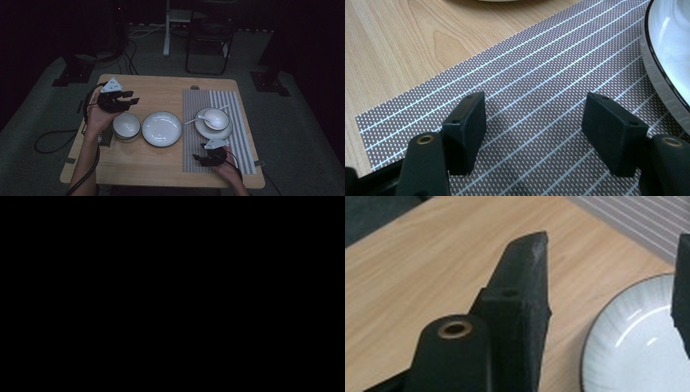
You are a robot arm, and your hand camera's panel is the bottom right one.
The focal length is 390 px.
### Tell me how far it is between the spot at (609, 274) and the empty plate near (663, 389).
approx. 12.9cm

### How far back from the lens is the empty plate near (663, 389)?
approx. 30.0cm

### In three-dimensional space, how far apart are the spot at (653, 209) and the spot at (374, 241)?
approx. 32.0cm

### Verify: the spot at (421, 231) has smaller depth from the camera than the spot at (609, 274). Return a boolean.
false

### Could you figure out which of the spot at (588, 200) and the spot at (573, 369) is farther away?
the spot at (588, 200)

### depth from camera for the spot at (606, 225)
approx. 42.5cm

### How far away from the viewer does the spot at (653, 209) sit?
approx. 42.6cm

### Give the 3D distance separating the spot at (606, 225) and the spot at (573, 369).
approx. 17.4cm

